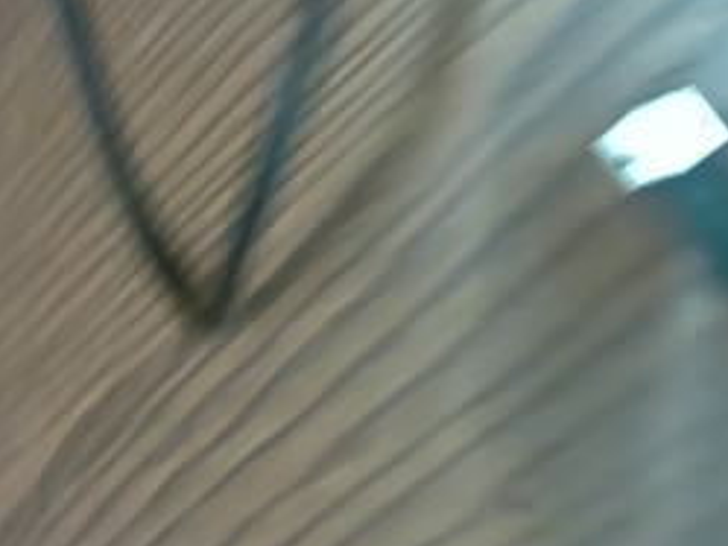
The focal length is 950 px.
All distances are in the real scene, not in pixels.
The segment joining the point at (287,173) and the point at (653,293) has a length of 8 centimetres.
In camera coordinates, the point at (65,264) has a depth of 25 centimetres.
The camera sees the point at (592,290) at a depth of 18 centimetres.
The distance between the camera and the point at (287,173) comes out to 21 centimetres.
The difference in camera distance, the point at (24,375) minus the point at (653,293), is 9 centimetres.
Depth-wise, the point at (21,296) exceeds the point at (486,494) by 5 centimetres.
